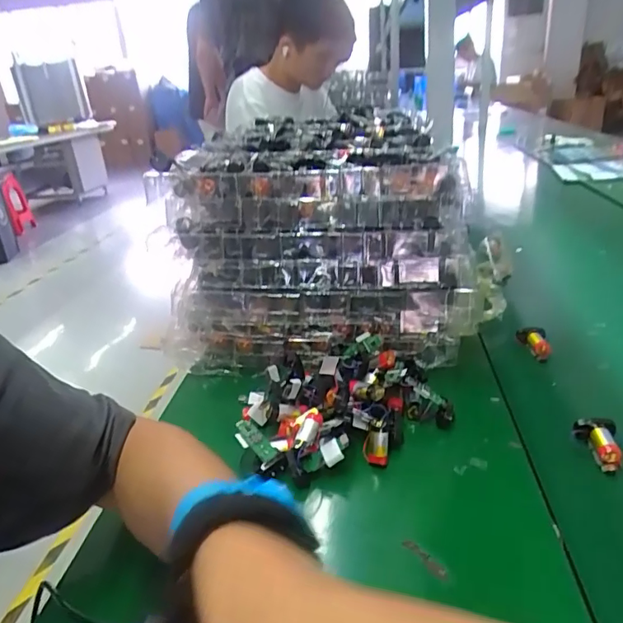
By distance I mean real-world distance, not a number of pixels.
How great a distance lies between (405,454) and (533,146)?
80.82 inches

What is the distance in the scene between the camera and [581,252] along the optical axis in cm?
93.4

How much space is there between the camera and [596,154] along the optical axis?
67.68 inches

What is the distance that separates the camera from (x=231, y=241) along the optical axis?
1.660 feet

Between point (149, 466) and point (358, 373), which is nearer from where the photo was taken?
point (149, 466)

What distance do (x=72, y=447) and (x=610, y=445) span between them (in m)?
0.407

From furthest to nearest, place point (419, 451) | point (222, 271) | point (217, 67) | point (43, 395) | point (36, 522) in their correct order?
point (217, 67) > point (222, 271) > point (419, 451) > point (36, 522) > point (43, 395)

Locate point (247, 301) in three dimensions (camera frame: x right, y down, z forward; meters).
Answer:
(-0.066, -0.011, 0.521)

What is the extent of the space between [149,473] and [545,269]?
820 millimetres

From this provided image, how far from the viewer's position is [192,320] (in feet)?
1.849

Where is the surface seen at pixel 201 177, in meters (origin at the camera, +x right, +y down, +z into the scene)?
(-0.111, -0.136, 0.513)

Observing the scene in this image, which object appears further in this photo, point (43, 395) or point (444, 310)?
point (444, 310)

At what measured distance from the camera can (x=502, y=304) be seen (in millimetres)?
653

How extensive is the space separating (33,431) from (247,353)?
299 millimetres

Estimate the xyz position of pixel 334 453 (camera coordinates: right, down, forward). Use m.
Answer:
(0.018, 0.115, 0.411)

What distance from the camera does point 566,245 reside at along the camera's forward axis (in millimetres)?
970

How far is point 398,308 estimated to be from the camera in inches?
20.56

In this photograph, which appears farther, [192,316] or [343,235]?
[192,316]

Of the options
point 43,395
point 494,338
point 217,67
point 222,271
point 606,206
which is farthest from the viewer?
point 217,67

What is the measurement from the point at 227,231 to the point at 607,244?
0.763 m

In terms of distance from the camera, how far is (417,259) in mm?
507

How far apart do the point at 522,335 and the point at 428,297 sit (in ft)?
0.542

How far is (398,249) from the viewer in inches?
19.75
